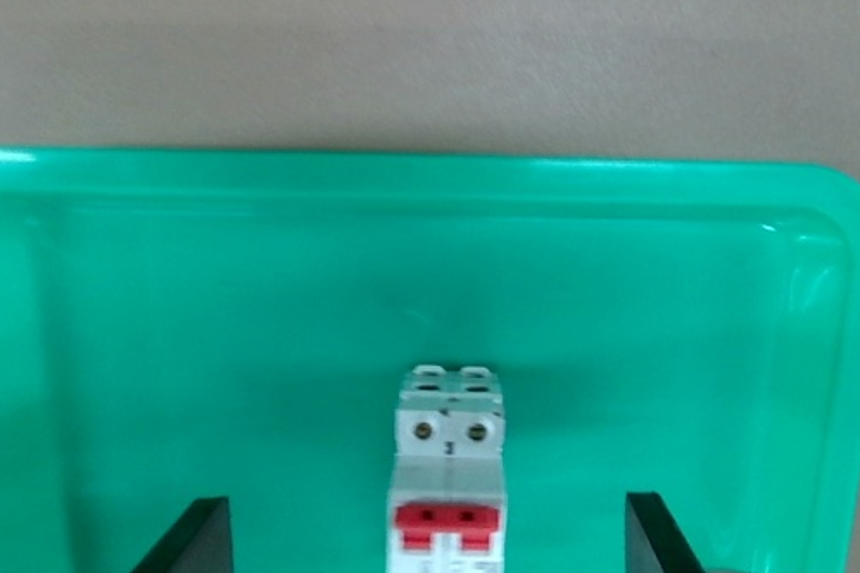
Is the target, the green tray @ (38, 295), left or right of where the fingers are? left
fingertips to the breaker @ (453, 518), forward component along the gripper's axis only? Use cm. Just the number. 3.6
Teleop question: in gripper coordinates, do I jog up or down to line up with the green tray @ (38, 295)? up
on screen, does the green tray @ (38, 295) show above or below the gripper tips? Above
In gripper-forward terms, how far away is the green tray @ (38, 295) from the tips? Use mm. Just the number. 93
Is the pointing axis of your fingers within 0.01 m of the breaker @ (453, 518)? Nope
